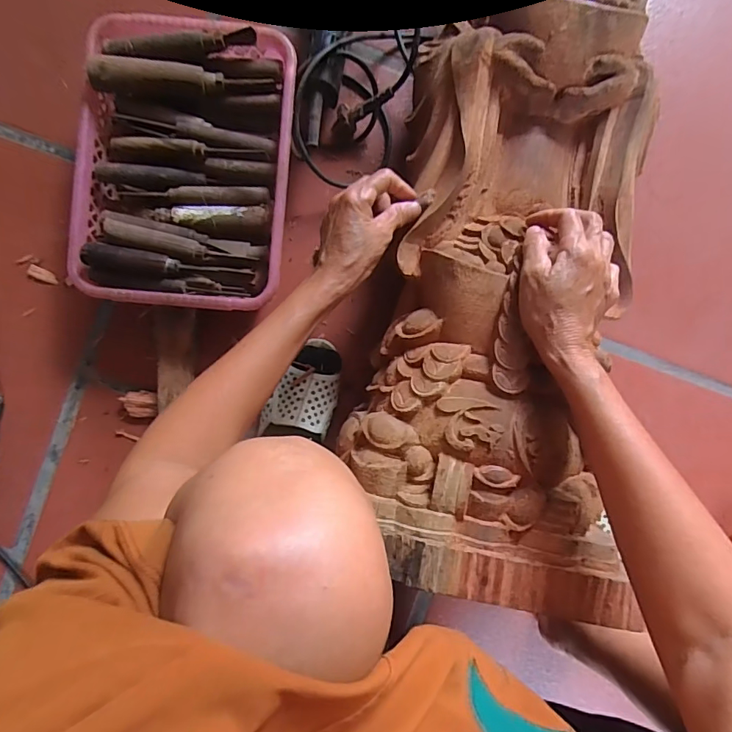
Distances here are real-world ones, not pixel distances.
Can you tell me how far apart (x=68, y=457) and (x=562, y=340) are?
0.613 m

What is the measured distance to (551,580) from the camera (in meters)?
0.399

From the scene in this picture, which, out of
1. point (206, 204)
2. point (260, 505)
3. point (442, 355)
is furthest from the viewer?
point (206, 204)

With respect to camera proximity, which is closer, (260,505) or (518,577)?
(260,505)

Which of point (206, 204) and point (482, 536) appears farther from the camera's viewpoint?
point (206, 204)

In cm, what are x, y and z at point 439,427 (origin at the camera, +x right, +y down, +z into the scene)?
(6.6, 5.5, 41.7)

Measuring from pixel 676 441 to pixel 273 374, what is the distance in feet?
1.739

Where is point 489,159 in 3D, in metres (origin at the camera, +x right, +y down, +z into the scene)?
(0.124, -0.208, 0.467)

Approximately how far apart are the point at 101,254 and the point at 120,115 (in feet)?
0.591

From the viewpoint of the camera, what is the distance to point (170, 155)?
531mm

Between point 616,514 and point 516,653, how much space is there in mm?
384

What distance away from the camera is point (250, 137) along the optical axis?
1.770 feet

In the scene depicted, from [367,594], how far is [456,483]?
249mm

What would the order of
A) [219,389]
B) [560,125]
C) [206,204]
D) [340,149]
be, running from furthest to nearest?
[340,149], [206,204], [560,125], [219,389]

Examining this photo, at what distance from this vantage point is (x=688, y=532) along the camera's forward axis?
30.1 centimetres

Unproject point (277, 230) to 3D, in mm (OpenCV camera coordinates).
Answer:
(-99, -152, 522)

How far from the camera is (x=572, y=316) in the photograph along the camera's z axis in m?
0.379

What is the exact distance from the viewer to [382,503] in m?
0.410

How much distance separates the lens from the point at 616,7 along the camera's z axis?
1.429 ft

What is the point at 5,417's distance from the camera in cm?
60.2

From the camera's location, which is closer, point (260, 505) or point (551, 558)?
point (260, 505)

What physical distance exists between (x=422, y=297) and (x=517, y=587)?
0.278 m

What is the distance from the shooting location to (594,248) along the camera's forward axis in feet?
1.285
